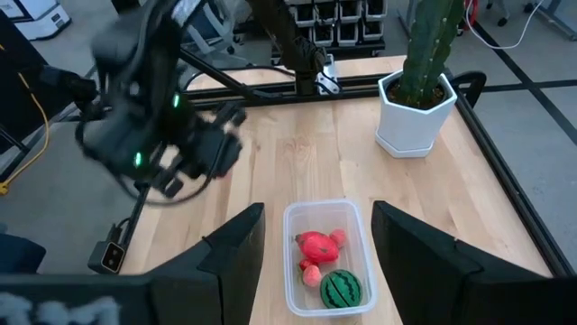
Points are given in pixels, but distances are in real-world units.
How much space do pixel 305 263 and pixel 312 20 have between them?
2.03 metres

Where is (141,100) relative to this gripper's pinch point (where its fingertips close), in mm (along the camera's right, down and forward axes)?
(-171, -88, 206)

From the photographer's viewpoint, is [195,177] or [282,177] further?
[282,177]

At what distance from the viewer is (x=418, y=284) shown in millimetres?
74

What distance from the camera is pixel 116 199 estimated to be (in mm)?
1682

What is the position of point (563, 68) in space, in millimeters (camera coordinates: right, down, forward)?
(1960, -689, 2079)

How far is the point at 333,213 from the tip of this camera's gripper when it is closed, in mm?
390

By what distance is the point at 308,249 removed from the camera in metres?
0.47

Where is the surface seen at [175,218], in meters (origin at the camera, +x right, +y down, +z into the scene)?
(-0.230, 0.107, 0.585)

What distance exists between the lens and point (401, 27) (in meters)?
2.60

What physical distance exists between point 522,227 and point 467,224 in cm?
8.7

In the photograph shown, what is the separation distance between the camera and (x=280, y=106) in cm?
77.9

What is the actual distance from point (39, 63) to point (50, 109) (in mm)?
326

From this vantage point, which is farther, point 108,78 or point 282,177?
point 282,177

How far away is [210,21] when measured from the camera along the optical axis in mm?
2117

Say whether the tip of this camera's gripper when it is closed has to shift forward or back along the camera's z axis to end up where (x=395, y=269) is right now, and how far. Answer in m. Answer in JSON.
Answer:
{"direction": "back", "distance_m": 0.023}

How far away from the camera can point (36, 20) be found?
121.16 inches

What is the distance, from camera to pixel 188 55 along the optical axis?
2.221ft

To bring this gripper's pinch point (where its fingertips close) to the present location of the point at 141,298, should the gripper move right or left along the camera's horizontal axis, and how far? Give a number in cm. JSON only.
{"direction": "left", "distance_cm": 2.9}

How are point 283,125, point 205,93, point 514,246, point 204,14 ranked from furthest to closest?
1. point 204,14
2. point 205,93
3. point 283,125
4. point 514,246

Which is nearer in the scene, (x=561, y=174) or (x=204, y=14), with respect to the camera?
(x=561, y=174)

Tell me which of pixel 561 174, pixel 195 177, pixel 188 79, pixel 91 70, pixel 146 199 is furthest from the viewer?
pixel 91 70

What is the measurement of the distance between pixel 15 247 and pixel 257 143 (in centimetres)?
86.8

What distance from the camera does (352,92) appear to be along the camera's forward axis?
763 mm

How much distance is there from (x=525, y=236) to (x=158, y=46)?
2.023 ft

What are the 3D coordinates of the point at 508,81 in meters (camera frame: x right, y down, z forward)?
(1.546, -0.584, 2.048)

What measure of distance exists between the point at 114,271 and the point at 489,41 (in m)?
2.97
